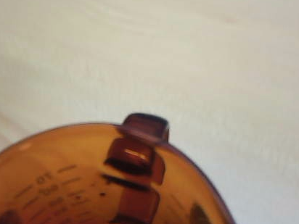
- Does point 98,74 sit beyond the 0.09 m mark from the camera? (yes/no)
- Yes.
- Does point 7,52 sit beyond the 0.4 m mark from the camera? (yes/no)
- No.
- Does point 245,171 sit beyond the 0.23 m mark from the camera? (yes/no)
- No.
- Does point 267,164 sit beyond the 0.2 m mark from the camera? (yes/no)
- No.
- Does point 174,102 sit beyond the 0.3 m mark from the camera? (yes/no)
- No.
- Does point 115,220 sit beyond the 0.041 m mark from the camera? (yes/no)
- Yes.
